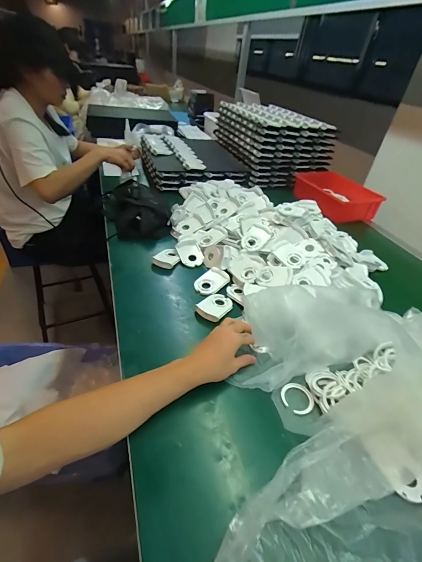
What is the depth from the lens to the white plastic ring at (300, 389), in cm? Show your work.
Edges: (281, 399), (313, 399)
Real size across the line of sight ≈ 5.2 cm
Apparent size = 313 − 281 = 32 px
Focal length ≈ 290 px
Depth = focal length × real size ÷ apparent size = 290 × 5.2 ÷ 32 = 47.1 cm
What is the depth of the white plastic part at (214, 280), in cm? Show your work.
Edges: (198, 293), (224, 271)
Real size across the line of sight ≈ 7.9 cm
Apparent size = √((224 − 198)² + (293 − 271)²) = 34 px
Depth = focal length × real size ÷ apparent size = 290 × 7.9 ÷ 34 = 67.4 cm
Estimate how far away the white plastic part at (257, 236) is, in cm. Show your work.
Edges: (266, 227), (245, 251)
Real size across the line of sight ≈ 8.2 cm
Apparent size = √((266 − 245)² + (251 − 227)²) = 32 px
Depth = focal length × real size ÷ apparent size = 290 × 8.2 ÷ 32 = 74.3 cm
